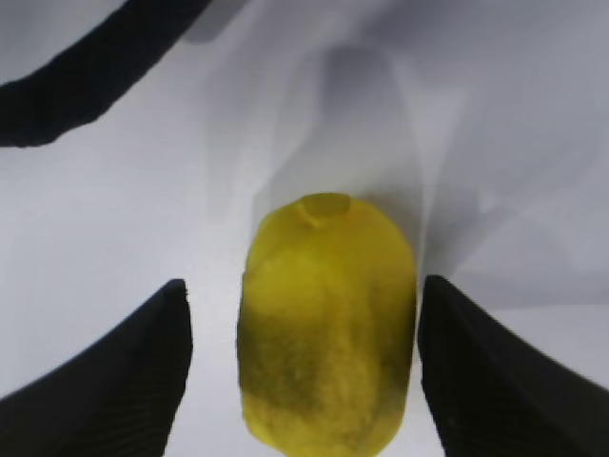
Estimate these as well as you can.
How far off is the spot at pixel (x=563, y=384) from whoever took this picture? 7.3 centimeters.
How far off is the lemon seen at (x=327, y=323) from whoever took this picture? 9.5 centimeters.
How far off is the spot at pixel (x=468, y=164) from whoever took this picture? 12.1 centimeters.
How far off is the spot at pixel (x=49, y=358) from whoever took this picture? 17.7 centimeters.
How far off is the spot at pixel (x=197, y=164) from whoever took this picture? 14.2 centimeters.
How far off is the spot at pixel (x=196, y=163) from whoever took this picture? 14.2 centimeters.
